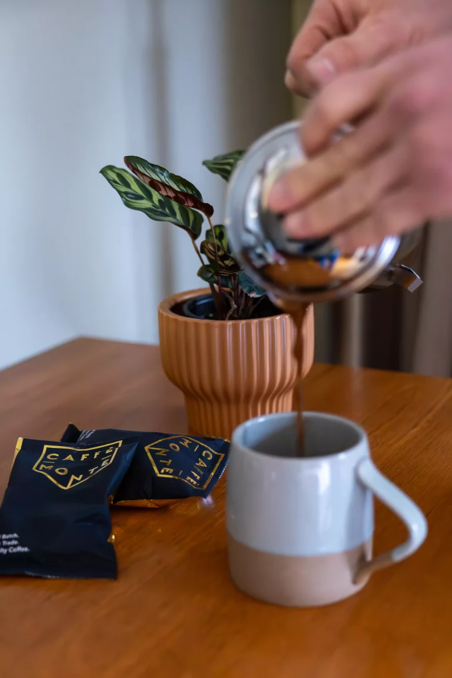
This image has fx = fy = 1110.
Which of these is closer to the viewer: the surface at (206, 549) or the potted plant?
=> The surface at (206, 549)
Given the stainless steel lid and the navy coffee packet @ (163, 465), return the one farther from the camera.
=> The navy coffee packet
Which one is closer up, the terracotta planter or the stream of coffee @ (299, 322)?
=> The stream of coffee
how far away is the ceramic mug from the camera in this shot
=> Approximately 0.612 m
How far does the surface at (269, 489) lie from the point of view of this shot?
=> Approximately 0.613 m
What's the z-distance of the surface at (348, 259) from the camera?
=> Approximately 0.581 m
